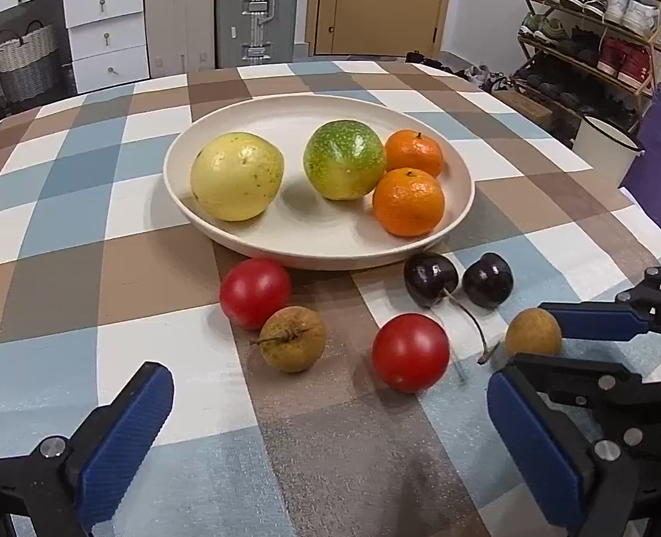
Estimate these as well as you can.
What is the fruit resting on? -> It's on a table with a checked cloth, some of it on a plate.
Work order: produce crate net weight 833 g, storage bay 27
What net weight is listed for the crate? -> 833 g
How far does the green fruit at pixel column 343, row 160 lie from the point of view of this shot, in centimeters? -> approx. 23.2 cm
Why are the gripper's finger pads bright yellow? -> They aren't yellow; they're blue.
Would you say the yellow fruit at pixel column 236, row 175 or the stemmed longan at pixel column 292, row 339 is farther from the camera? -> the yellow fruit
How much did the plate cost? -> I can't tell the plate's price from a photo.
